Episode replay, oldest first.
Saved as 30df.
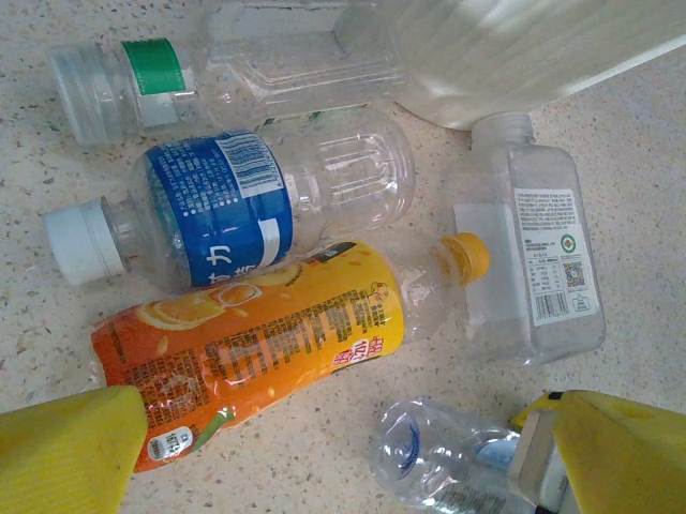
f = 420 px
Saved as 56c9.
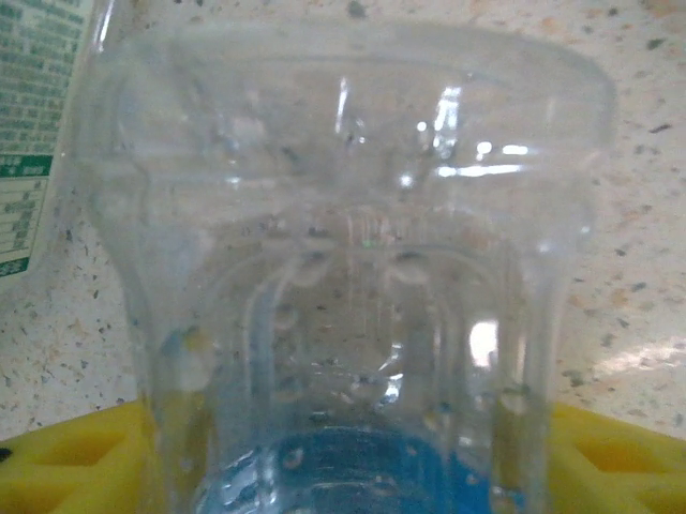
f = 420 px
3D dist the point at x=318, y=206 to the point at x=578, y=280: 56 millimetres.
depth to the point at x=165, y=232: 101 millimetres.
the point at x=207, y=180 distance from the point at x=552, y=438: 87 millimetres.
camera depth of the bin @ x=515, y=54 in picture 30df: 213 millimetres.
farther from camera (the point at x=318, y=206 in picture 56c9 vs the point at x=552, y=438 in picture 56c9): The point at x=318, y=206 in picture 56c9.
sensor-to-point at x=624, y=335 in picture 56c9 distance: 84 millimetres.
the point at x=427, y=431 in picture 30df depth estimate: 234 millimetres.
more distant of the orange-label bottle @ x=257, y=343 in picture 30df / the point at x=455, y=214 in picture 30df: The point at x=455, y=214 in picture 30df.
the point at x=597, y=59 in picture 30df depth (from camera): 210 millimetres.
